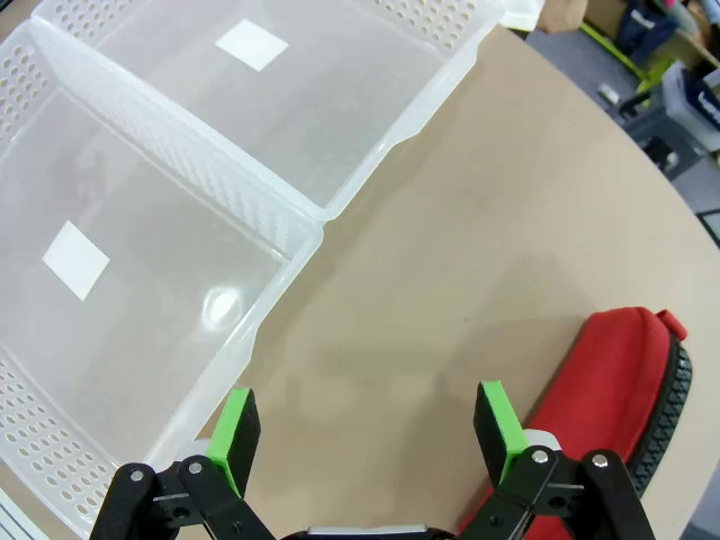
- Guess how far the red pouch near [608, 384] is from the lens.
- 21.9 cm
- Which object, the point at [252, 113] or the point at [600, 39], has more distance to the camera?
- the point at [600, 39]
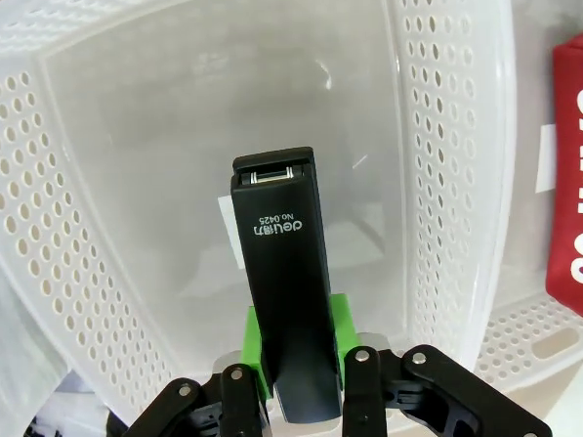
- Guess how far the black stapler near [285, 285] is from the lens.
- 11.6 cm
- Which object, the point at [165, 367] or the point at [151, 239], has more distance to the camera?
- the point at [165, 367]
